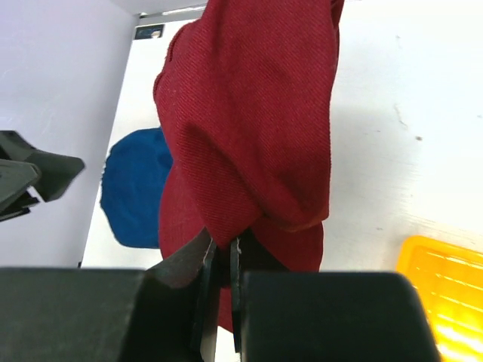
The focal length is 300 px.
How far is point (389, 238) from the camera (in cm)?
42.5
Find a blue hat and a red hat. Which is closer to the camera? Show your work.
Blue hat: pixel (139, 160), depth: about 36.5 cm
Red hat: pixel (244, 83), depth: about 10.1 cm
Compare the depths: 10.1 < 36.5
Closer to the camera: red hat
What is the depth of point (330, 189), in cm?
47.6
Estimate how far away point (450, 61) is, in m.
0.409
